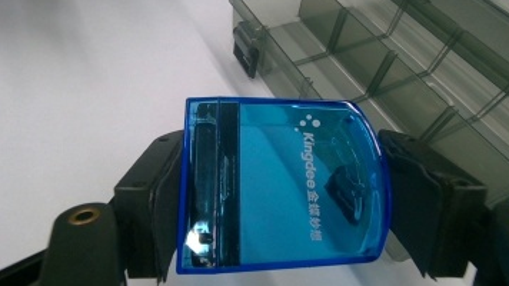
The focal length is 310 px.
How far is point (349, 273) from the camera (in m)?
0.154
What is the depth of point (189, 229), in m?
0.072
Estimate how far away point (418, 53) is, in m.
0.247
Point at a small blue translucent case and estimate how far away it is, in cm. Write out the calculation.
Pixel: (286, 192)
Opposite edges: (182, 185), (388, 185)
Size in pixels = 388 - 182 = 206 px
Real size: about 5.1 cm
Distance = focal length * real size / size in pixels = 310 * 5.1 / 206 = 7.7 cm
